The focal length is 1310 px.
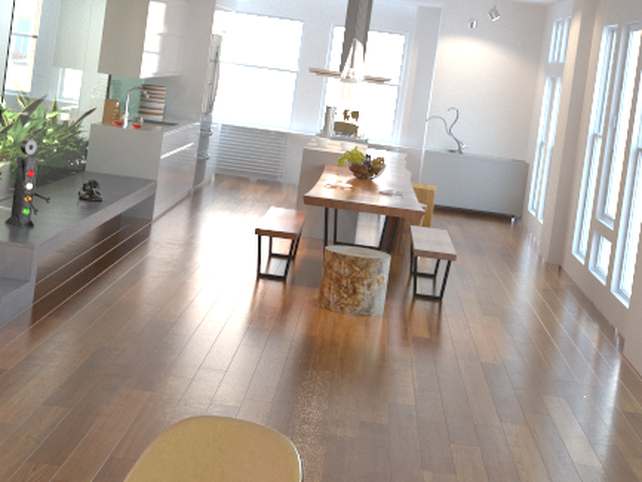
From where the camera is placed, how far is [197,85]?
576 inches

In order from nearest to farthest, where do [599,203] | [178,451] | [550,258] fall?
[178,451], [599,203], [550,258]

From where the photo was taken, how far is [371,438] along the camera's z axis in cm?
618

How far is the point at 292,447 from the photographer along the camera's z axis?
3459 millimetres

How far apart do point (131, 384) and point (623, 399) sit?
9.30ft

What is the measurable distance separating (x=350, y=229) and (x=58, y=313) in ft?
16.1

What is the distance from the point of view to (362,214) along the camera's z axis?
1490cm

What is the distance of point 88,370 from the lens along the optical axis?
22.2 ft

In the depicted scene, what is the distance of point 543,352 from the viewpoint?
8.59m

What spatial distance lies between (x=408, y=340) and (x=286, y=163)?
9.08 meters

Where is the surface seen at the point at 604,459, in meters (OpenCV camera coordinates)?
(1.35, 1.03, 6.31)

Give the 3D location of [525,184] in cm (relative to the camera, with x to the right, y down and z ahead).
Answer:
(254, -70, 1624)

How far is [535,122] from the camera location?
632 inches

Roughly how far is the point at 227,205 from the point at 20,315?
643 centimetres

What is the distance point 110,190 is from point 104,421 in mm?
5335

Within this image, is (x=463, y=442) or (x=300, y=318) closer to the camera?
(x=463, y=442)

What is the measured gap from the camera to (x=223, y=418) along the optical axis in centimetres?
357

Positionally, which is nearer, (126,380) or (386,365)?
(126,380)

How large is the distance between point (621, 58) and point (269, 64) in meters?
7.12

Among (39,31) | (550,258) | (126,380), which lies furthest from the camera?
(550,258)

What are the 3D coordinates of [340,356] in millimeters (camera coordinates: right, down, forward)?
(116, 667, 7743)

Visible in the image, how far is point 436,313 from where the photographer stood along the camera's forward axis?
947 cm

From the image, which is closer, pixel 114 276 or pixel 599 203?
pixel 114 276
